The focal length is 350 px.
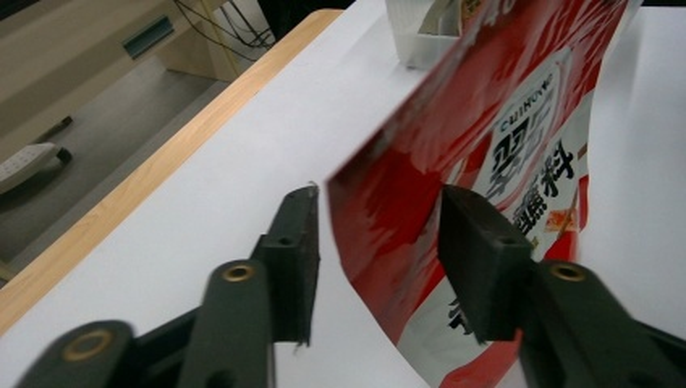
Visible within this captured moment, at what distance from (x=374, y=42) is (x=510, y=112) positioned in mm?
406

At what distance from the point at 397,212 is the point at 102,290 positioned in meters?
0.324

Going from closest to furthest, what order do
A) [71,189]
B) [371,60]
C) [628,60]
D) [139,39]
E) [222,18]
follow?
[628,60]
[371,60]
[139,39]
[71,189]
[222,18]

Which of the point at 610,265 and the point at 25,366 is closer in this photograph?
the point at 610,265

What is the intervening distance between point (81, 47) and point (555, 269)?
147.7 cm

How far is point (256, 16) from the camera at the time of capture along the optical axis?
1.825 meters

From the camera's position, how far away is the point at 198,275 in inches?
11.90

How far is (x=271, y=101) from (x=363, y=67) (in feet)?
0.412

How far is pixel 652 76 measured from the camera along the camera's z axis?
0.336 meters

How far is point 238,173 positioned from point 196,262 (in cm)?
10.5

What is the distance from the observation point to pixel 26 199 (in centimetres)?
143.4

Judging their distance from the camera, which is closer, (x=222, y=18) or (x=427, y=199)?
(x=427, y=199)

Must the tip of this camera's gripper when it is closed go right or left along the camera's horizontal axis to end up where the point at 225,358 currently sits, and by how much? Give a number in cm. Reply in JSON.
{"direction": "left", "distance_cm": 2.7}

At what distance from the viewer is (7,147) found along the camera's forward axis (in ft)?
3.508

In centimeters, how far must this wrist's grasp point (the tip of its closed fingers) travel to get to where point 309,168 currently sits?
24.8

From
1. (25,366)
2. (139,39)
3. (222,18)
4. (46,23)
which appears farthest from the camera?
(222,18)

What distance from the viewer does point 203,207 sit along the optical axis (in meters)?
0.351

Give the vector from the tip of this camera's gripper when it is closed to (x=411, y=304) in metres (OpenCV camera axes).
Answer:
(0.015, 0.032, 0.012)

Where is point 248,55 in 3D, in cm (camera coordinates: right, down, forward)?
(-46.1, -67.2, 169.9)

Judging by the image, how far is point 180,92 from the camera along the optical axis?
1720mm

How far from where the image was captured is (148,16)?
1.264 m

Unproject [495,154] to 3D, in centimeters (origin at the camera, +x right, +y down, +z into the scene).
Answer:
(5.4, -1.4, 12.5)

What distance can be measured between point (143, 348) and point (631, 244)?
0.295 m

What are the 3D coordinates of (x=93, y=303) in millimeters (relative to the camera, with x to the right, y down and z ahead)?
(-220, 96, 306)

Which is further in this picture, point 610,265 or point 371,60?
point 371,60

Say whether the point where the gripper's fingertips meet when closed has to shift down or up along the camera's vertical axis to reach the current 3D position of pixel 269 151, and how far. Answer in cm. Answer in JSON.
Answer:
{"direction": "up", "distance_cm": 5.4}

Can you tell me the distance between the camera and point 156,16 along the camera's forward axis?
4.222 feet
